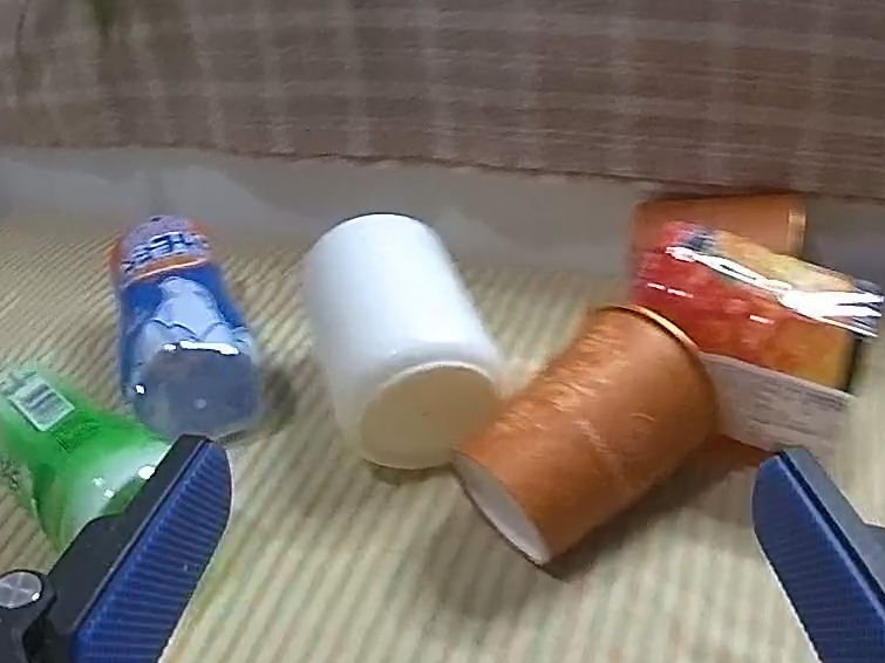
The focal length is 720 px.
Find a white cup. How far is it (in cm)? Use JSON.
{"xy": [403, 346], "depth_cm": 26.3}
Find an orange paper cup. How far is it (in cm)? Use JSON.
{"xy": [625, 403], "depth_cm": 24.5}
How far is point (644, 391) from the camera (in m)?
0.247
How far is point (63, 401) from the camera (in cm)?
25.4
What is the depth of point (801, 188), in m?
0.349
